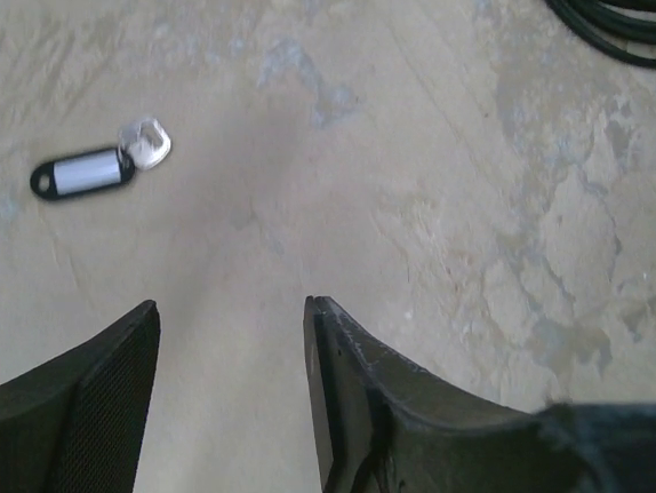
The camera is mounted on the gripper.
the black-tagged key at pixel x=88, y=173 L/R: left
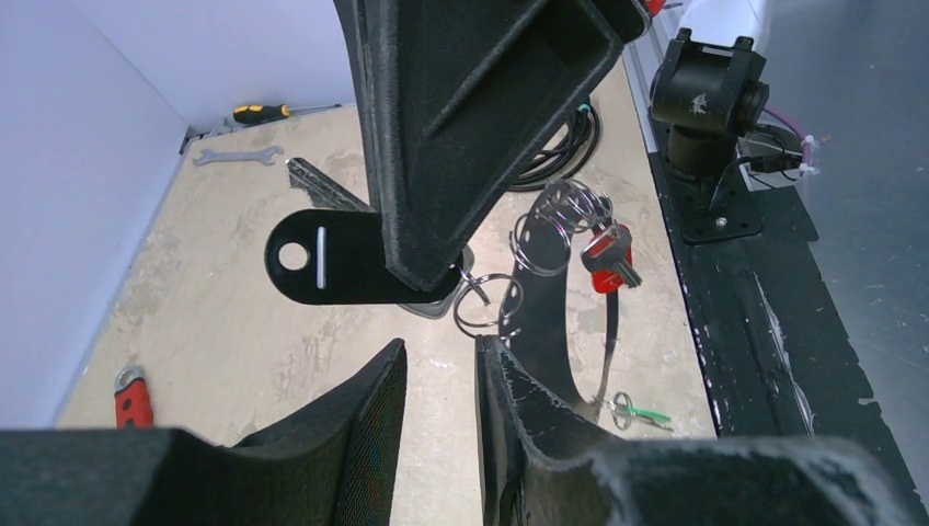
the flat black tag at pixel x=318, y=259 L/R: left
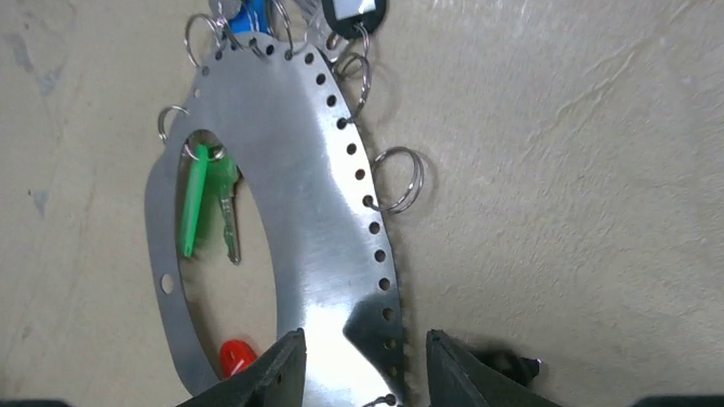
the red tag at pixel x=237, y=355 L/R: left
